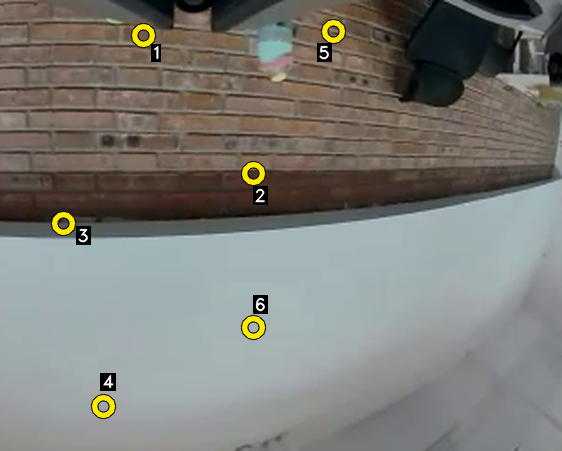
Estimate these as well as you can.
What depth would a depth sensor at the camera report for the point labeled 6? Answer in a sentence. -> Relative to the camera, the point labeled 6 sits at a depth of 957 millimetres.
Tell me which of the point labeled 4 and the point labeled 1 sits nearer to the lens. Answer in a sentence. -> Comparing how far the point labeled 4 and the point labeled 1 are from the camera, the nearer is the point labeled 1.
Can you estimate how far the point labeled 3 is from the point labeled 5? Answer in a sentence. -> Measured point to point, the point labeled 5 and the point labeled 3 are 1039 millimetres apart.
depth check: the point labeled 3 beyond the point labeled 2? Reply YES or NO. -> NO.
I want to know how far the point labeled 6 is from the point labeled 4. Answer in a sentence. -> The distance from the point labeled 6 to the point labeled 4 is 653 millimetres.
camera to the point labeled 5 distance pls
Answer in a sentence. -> The distance from the camera to the point labeled 5 is 800 millimetres.
